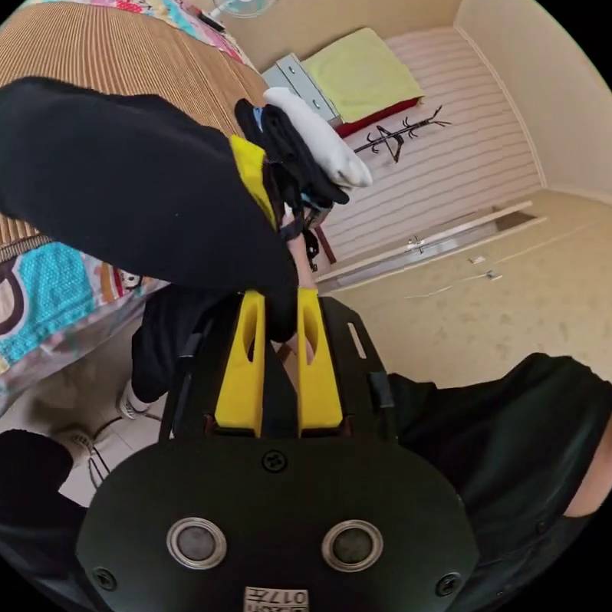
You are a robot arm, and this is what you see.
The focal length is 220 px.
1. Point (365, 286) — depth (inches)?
79.6
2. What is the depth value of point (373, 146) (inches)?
83.7
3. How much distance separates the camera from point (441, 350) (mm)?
909
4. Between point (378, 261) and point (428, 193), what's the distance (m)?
1.428
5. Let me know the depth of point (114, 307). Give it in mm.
227
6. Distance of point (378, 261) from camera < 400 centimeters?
yes
